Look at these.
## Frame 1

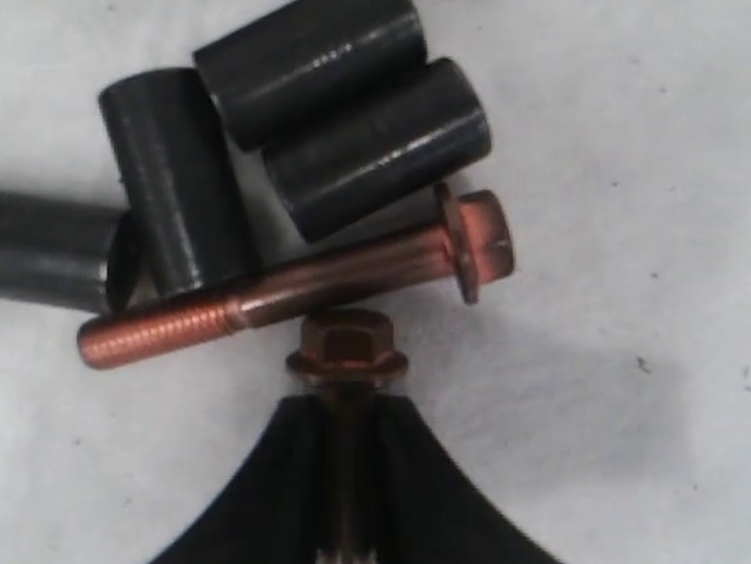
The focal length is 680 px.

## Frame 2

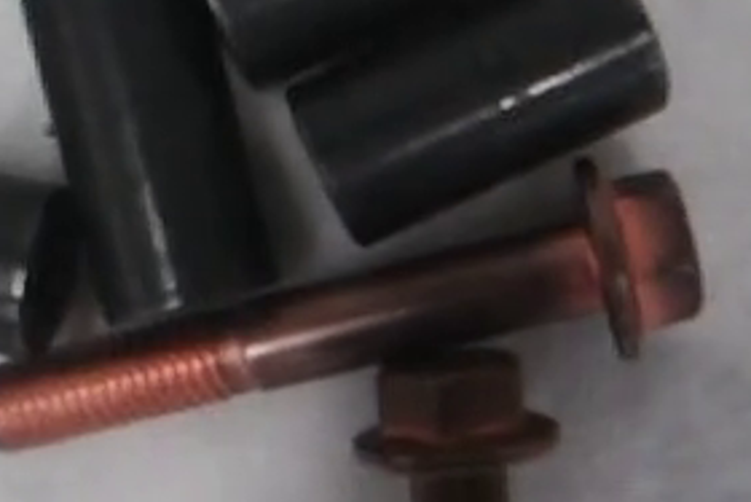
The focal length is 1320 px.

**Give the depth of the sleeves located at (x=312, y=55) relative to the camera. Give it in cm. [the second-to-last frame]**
10.4 cm

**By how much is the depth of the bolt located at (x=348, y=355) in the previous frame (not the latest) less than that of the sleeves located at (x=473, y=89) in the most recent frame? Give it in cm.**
2.0 cm

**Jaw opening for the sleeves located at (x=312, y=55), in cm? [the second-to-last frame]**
1.7 cm

